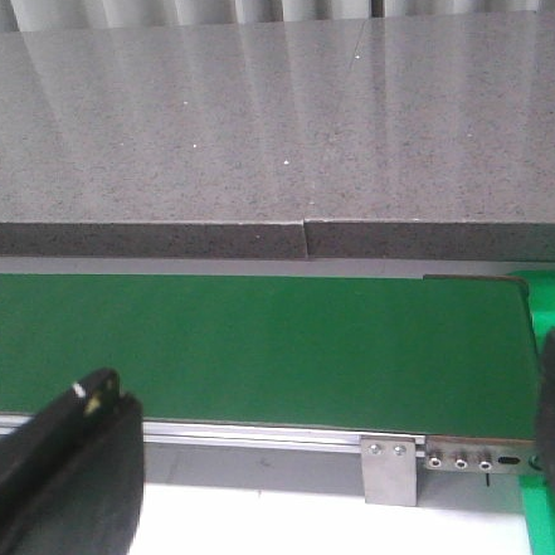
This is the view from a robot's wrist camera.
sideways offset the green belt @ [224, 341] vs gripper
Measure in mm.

76 millimetres left.

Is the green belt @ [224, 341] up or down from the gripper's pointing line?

Down.

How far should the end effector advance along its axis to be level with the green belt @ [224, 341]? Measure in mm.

About 301 millimetres.

